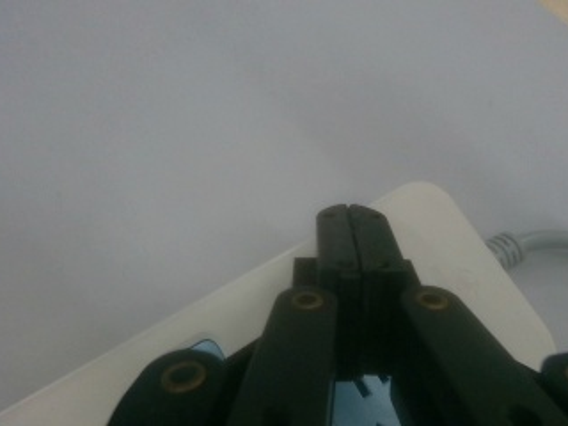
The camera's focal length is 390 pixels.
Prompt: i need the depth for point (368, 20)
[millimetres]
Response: about 180 mm

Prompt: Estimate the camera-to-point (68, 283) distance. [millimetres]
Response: about 135 mm

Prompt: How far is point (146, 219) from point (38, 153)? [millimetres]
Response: about 48 mm

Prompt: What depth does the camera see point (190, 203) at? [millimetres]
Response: about 146 mm

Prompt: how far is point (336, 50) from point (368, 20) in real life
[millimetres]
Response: about 25 mm

